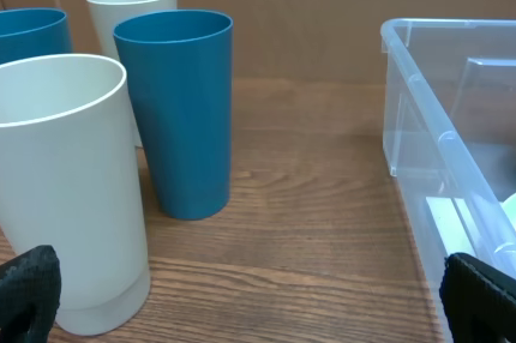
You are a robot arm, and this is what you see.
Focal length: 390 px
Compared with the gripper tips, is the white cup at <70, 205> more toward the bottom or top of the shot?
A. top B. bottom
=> A. top
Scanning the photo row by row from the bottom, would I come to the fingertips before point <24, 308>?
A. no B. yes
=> A. no
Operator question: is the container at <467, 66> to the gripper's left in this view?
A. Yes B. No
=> B. No
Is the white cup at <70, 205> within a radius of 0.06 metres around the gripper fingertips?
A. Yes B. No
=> B. No
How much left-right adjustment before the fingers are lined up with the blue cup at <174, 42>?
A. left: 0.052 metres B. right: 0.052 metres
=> A. left: 0.052 metres
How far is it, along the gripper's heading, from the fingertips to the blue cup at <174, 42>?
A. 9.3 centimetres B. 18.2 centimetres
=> B. 18.2 centimetres
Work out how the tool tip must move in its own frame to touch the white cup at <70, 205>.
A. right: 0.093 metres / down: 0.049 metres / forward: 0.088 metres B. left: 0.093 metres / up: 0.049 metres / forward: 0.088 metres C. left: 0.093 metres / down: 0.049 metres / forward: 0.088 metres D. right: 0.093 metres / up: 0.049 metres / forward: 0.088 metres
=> C. left: 0.093 metres / down: 0.049 metres / forward: 0.088 metres
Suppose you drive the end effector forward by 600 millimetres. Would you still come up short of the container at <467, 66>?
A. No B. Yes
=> A. No
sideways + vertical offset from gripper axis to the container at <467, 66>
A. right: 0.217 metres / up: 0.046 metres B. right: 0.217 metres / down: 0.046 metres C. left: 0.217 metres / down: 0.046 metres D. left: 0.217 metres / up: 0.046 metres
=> B. right: 0.217 metres / down: 0.046 metres
